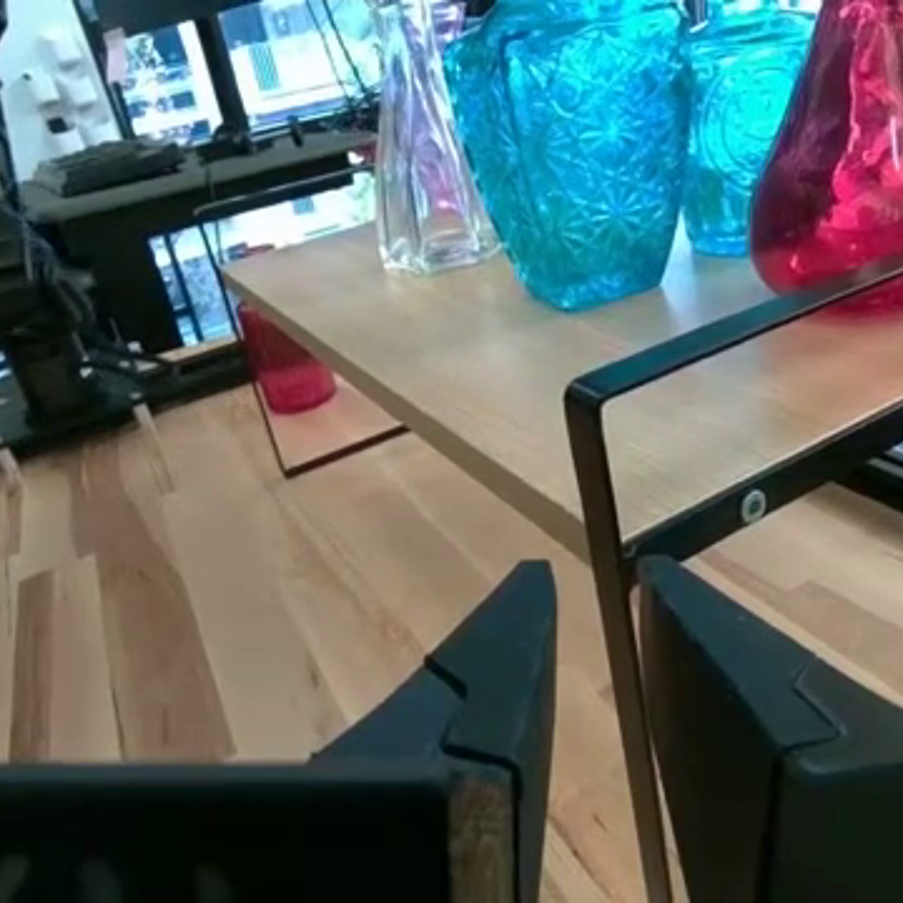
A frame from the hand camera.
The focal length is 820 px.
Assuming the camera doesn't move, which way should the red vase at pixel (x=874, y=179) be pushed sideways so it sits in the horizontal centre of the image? Left.
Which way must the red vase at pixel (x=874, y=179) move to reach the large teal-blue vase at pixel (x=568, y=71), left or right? Left.
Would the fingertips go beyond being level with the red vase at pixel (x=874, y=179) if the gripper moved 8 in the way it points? Yes.
